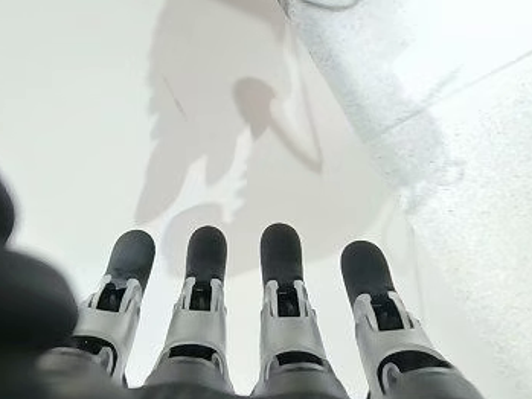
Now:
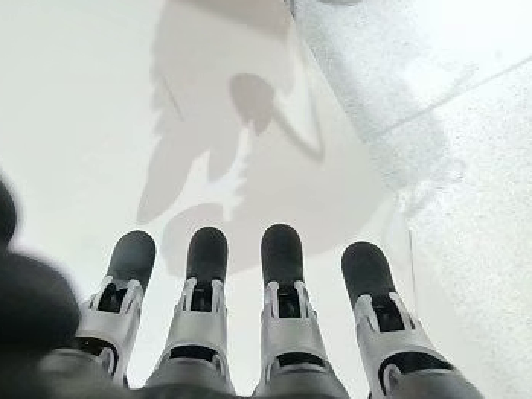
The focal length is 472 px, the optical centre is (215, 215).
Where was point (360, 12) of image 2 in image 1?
[356, 14]
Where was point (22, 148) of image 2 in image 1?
[31, 149]
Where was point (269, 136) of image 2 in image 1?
[267, 140]
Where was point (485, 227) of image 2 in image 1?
[488, 223]
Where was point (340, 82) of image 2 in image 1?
[338, 84]
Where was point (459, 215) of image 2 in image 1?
[461, 212]
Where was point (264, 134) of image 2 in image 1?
[262, 139]
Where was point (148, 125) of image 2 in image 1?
[150, 127]
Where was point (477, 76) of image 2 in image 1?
[474, 74]
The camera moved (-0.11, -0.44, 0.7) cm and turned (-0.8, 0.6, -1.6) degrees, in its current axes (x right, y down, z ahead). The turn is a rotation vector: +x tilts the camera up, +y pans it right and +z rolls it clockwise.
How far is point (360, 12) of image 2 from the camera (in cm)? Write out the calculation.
Same point in image 1: (356, 14)
Lens distortion: small
With the camera's turn undone = (356, 14) rotated by (0.8, -0.6, 1.6) degrees = (357, 11)
Shift in x = 357 - 360 = -3 px, too small to triangulate
Estimated depth ≈ 54.4 cm
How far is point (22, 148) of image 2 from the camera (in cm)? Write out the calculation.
Same point in image 1: (31, 149)
Lens distortion: small
With the camera's turn undone = (31, 149) rotated by (0.8, -0.6, 1.6) degrees = (27, 137)
Shift in y = 137 - 148 = -11 px
Pixels from centre = 137 - 215 = -78 px
Depth = (focal length * move down - pixels from centre * move ahead) / shift = (472 * (-0.44) - (-78) * 0.7) / (-11) = (-207.68 - (-54.6)) / (-11) = -153.08 / (-11) = 13.9 cm
